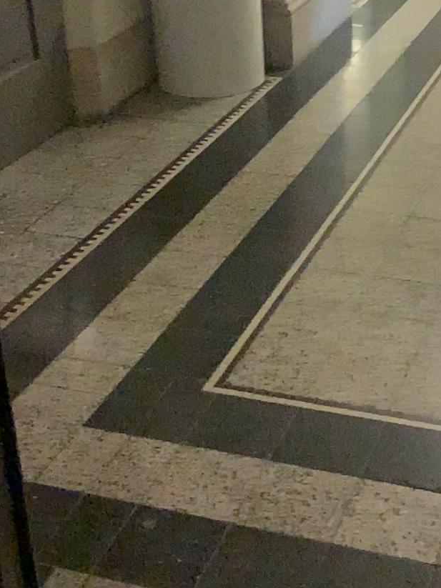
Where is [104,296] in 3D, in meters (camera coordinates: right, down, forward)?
(-0.31, 0.00, 3.10)

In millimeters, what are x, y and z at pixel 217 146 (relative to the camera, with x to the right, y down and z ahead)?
(-12, -526, 4034)

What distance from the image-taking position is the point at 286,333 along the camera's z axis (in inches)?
113

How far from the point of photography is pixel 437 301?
296 centimetres

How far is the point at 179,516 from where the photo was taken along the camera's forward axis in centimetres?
230

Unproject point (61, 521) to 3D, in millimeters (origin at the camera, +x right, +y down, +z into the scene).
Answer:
(-308, 442, 2328)

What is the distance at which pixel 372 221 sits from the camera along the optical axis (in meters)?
3.41

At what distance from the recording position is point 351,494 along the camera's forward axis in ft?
7.60

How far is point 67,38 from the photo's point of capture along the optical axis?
412cm

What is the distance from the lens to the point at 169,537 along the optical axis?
88.5 inches

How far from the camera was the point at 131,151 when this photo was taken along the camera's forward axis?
13.2 feet

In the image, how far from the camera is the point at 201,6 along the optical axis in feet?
14.2
